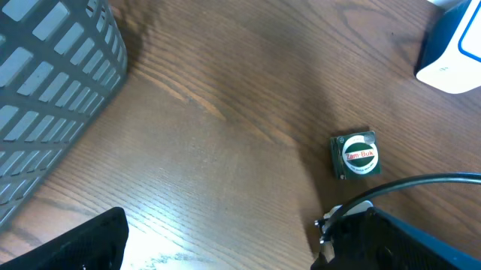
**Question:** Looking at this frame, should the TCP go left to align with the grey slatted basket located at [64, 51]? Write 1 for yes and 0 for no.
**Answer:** 1

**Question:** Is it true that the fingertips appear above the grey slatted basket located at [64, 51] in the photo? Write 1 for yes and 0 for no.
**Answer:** 0.

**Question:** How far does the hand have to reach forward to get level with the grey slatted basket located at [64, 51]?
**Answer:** 4.4 in along the approach axis.

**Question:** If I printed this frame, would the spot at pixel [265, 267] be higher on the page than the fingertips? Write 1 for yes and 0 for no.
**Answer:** 0.

